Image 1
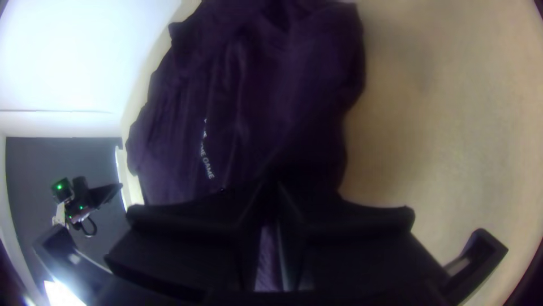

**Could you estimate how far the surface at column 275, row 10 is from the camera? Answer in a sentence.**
Relative to the camera, the surface at column 275, row 10 sits at a depth of 154 millimeters.

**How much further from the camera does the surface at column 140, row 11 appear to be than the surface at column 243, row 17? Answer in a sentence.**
The distance from the camera to the surface at column 140, row 11 minus the distance to the surface at column 243, row 17 comes out to 276 millimeters.

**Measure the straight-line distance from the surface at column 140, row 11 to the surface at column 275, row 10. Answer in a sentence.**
Measured point to point, the surface at column 140, row 11 and the surface at column 275, row 10 are 602 millimeters apart.

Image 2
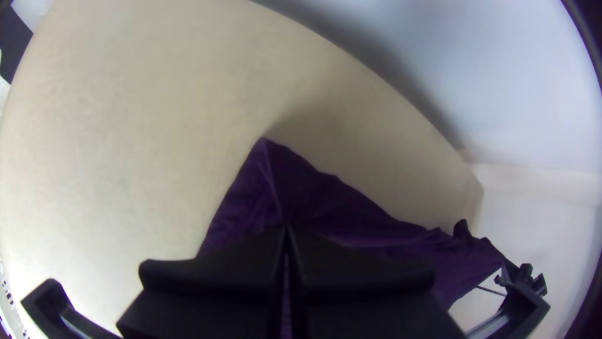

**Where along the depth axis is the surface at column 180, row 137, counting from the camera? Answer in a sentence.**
The camera sees the surface at column 180, row 137 at a depth of 149 millimeters.

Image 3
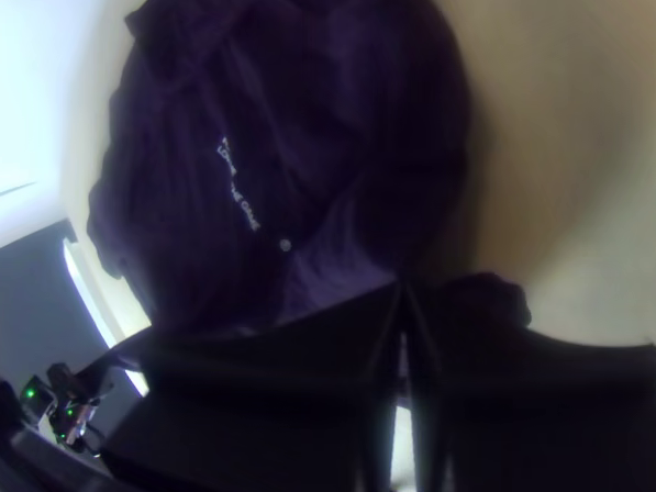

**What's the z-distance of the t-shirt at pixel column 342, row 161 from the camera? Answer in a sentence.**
In camera coordinates, the t-shirt at pixel column 342, row 161 has a depth of 215 millimeters.

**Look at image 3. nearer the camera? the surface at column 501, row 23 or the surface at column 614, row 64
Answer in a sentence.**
Between the surface at column 501, row 23 and the surface at column 614, row 64, the one closer to the camera is the surface at column 614, row 64.

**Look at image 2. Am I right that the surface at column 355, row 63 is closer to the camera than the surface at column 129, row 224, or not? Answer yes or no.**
No

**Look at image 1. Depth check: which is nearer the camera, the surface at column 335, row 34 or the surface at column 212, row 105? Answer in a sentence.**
Of the surface at column 335, row 34 and the surface at column 212, row 105, the shallower in depth is the surface at column 335, row 34.

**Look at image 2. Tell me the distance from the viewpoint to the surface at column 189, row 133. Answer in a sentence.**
The surface at column 189, row 133 has a depth from the camera of 153 millimeters.

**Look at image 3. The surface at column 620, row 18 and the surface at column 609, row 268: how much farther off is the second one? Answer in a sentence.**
The front-to-back separation from the surface at column 620, row 18 back to the surface at column 609, row 268 is 55 millimeters.

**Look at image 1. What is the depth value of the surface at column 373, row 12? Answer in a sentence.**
Relative to the camera, the surface at column 373, row 12 sits at a depth of 116 millimeters.

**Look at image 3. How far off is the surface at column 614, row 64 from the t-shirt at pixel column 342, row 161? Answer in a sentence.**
Between the t-shirt at pixel column 342, row 161 and the surface at column 614, row 64, the distance is 159 millimeters.

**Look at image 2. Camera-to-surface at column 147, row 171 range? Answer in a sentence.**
The photo places the surface at column 147, row 171 at a depth of 139 millimeters.

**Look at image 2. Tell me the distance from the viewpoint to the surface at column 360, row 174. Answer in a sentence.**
The z-distance from the camera to the surface at column 360, row 174 is 233 millimeters.

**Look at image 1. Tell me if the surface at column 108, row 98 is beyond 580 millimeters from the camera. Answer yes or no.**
Yes

